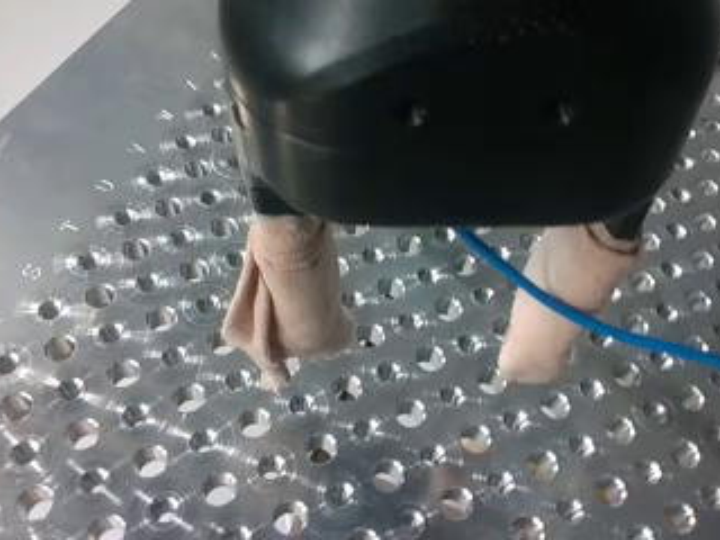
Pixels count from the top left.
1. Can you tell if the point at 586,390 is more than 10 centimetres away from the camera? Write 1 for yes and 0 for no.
1
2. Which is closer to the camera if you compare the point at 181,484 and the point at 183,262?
The point at 181,484
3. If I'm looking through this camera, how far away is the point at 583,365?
21.4 centimetres
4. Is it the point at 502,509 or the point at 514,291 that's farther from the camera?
The point at 514,291
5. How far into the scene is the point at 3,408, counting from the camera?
18.9 centimetres
